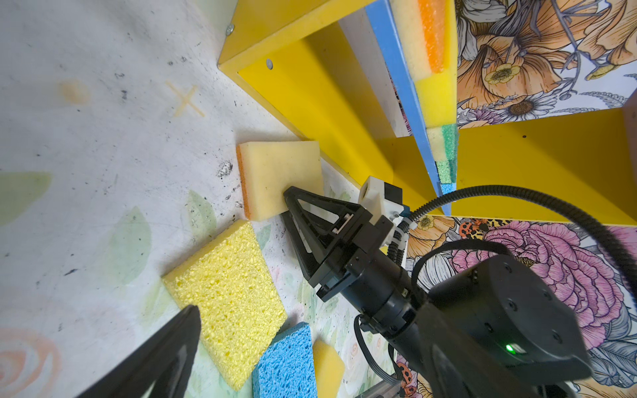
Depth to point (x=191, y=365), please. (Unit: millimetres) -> Approximately 86 millimeters.
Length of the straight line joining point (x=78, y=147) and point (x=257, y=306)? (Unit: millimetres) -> Around 176 millimeters, point to point.
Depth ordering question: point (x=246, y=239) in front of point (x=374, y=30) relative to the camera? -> No
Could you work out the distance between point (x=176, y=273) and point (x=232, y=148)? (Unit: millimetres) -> It comes to 108 millimeters.
